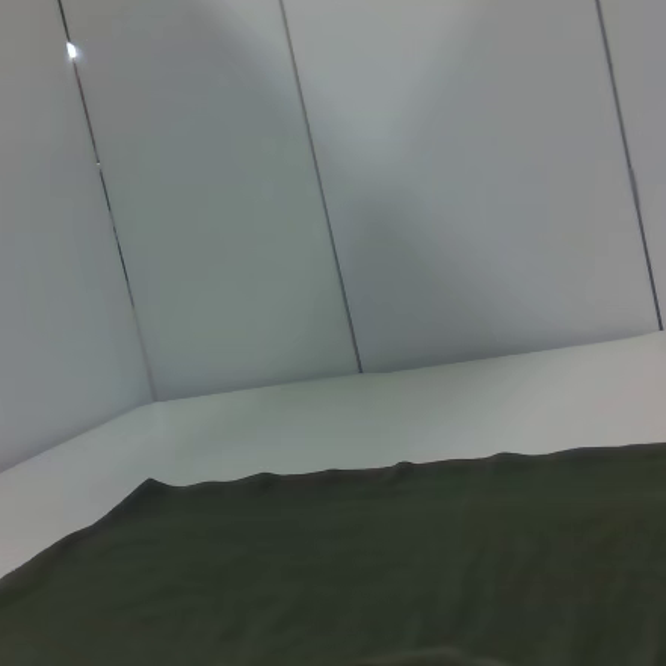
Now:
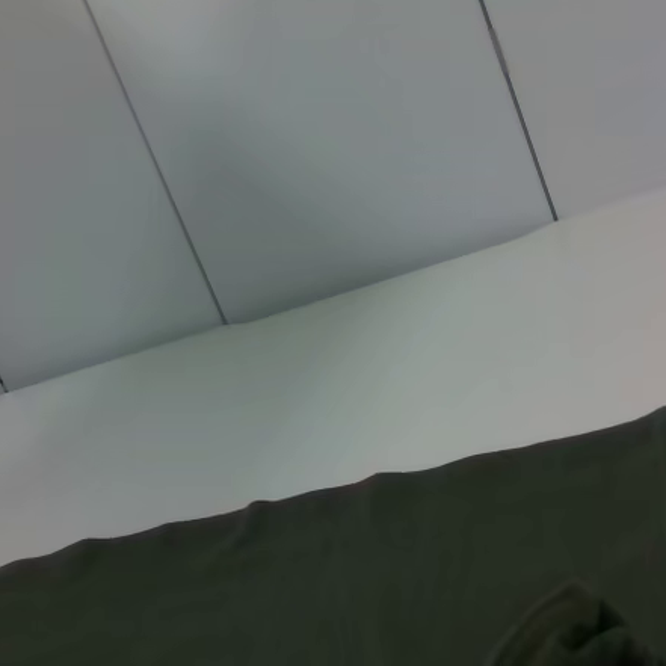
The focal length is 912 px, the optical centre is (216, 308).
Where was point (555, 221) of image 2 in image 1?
[660, 330]
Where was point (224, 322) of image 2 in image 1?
[360, 370]
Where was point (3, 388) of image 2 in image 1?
[155, 399]
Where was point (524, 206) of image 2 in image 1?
[637, 313]
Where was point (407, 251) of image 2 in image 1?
[530, 335]
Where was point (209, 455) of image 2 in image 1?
[357, 441]
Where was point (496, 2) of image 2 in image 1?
[637, 147]
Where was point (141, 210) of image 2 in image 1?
[309, 267]
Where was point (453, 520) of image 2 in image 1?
[560, 476]
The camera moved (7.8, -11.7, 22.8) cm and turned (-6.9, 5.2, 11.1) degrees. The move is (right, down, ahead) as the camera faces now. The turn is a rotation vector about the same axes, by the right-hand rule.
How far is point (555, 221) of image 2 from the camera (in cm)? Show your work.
Same point in image 1: (660, 330)
Lens distortion: small
Without the rotation = (660, 330) rotated by (6.9, -5.2, -11.1) degrees = (551, 146)
Parallax in y = 146 - 221 = -75 px
Pixels from centre = 146 - 308 = -162 px
Depth = (focal length × move down - pixels from centre × move ahead) / parallax = (912 × (-11.7) - (-162) × 22.8) / (-75) = (-10670.4 - (-3693.6)) / (-75) = -6976.8 / (-75) = 93.0 cm
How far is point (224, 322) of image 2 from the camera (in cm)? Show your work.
Same point in image 1: (360, 370)
Lens distortion: small
Without the rotation = (360, 370) rotated by (6.9, -5.2, -11.1) degrees = (275, 240)
Parallax in y = 240 - 322 = -82 px
Pixels from centre = 240 - 308 = -68 px
Depth = (focal length × move down - pixels from centre × move ahead) / parallax = (912 × (-11.7) - (-68) × 22.8) / (-82) = (-10670.4 - (-1550.4)) / (-82) = -9120 / (-82) = 111.2 cm
